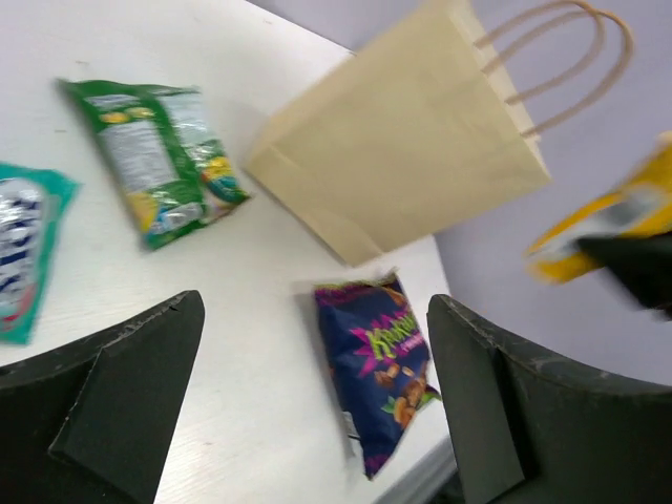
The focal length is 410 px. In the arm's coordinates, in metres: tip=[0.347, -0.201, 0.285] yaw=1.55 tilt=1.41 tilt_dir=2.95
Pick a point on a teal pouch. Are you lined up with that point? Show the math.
Teal pouch: pixel (36, 196)
Spot straight below the gripper: (70, 380)
Error right in the picture ≈ -0.065 m
Error up in the picture ≈ 0.124 m
Picture right, in the arm's axes = (cos(yaw), sin(yaw)) = (cos(1.55), sin(1.55)) = (0.021, 1.000)
Picture up, in the arm's axes = (-sin(yaw), cos(yaw)) = (-1.000, 0.021)
Move = error right · picture right + error up · picture up = -0.065 · (0.021, 1.000) + 0.124 · (-1.000, 0.021) = (-0.125, -0.062) m
New position = tip + move = (0.347, -0.201) + (-0.125, -0.062) = (0.222, -0.263) m
Length of the move = √((-0.125)² + (-0.062)²) = 0.140 m
Lined up (within 0.02 m)? 0.140 ≥ 0.02, so no
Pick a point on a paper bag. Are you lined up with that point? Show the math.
Paper bag: pixel (412, 141)
Spot straight below the gripper: (70, 380)
Error right in the picture ≈ 0.192 m
Error up in the picture ≈ 0.235 m
Picture right, in the arm's axes = (cos(yaw), sin(yaw)) = (cos(1.55), sin(1.55)) = (0.021, 1.000)
Picture up, in the arm's axes = (-sin(yaw), cos(yaw)) = (-1.000, 0.021)
Move = error right · picture right + error up · picture up = 0.192 · (0.021, 1.000) + 0.235 · (-1.000, 0.021) = (-0.231, 0.197) m
New position = tip + move = (0.347, -0.201) + (-0.231, 0.197) = (0.116, -0.004) m
Length of the move = √((-0.231)² + 0.197²) = 0.304 m
Lined up (within 0.02 m)? 0.304 ≥ 0.02, so no
